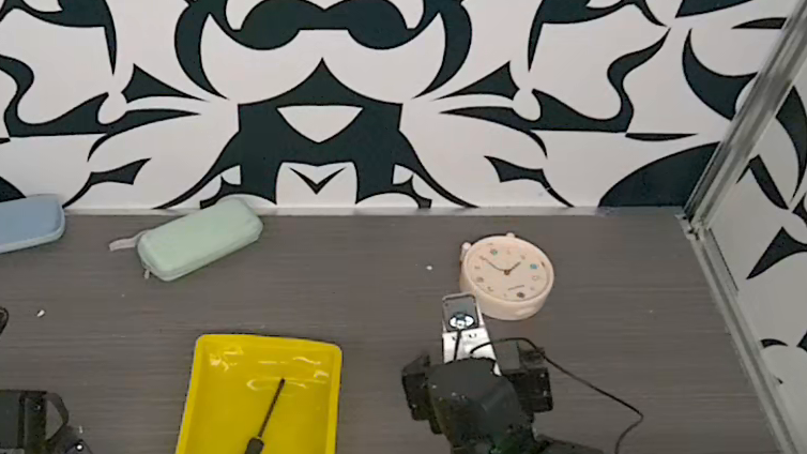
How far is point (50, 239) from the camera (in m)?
1.190
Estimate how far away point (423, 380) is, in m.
0.793
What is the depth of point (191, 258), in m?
1.155
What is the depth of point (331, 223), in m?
1.237
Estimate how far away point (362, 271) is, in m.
1.172
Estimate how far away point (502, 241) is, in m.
1.161
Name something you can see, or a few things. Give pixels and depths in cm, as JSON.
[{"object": "green pencil case", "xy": [177, 248], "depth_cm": 116.7}, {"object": "pink round clock", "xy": [504, 276], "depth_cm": 112.4}]
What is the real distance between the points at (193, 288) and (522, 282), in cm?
46.2
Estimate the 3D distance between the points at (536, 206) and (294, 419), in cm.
55.3
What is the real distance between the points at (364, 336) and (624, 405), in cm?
42.1
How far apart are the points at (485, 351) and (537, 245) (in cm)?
44.1
